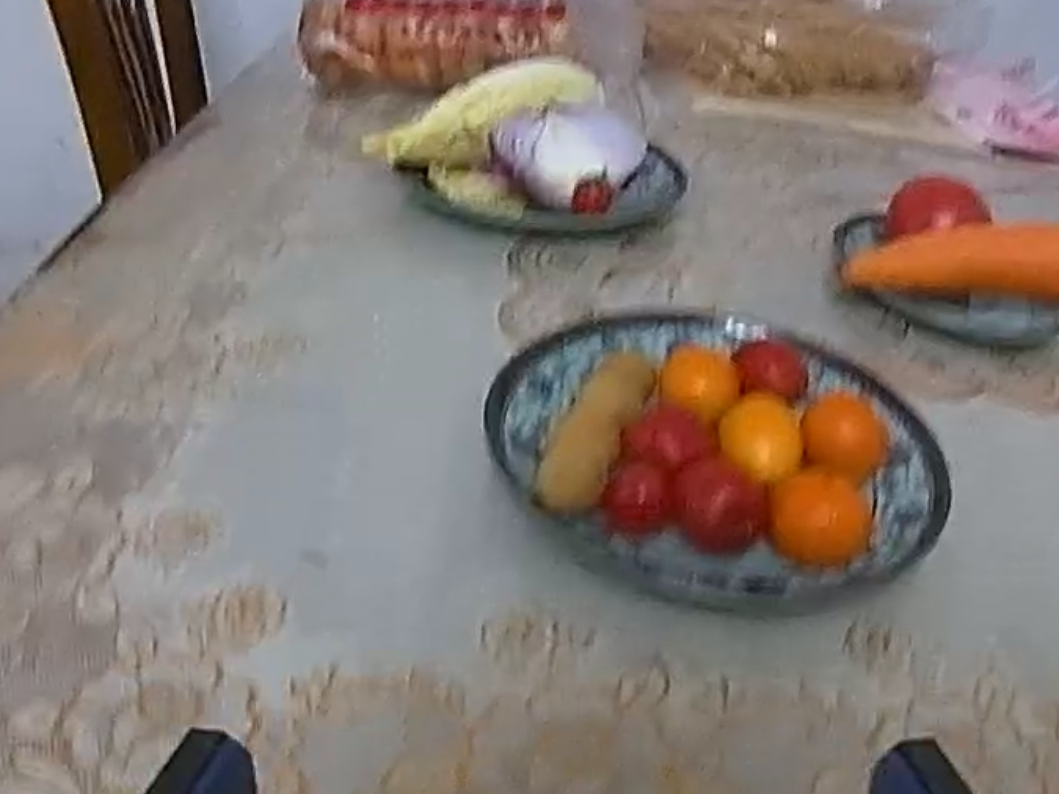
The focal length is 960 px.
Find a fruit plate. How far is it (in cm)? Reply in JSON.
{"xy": [531, 393], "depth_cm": 37.1}
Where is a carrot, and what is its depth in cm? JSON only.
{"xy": [1028, 258], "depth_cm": 45.4}
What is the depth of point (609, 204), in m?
0.495
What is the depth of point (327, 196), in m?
0.539
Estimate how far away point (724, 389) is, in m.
0.352
